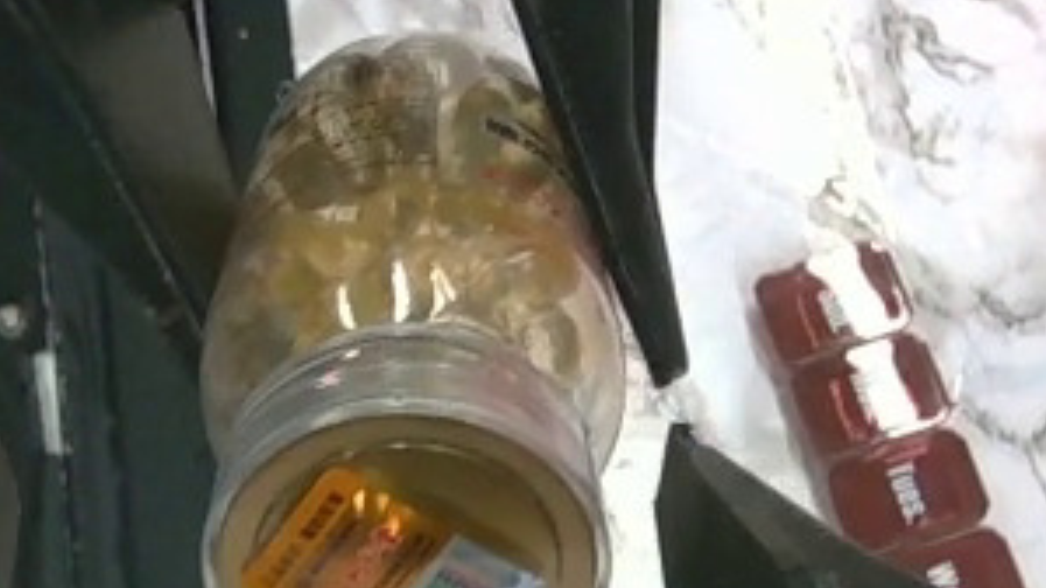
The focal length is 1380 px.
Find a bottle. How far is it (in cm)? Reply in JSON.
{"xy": [418, 327], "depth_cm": 13.8}
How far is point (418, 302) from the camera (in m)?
0.142
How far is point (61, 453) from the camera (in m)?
0.466
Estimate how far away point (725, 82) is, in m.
0.439
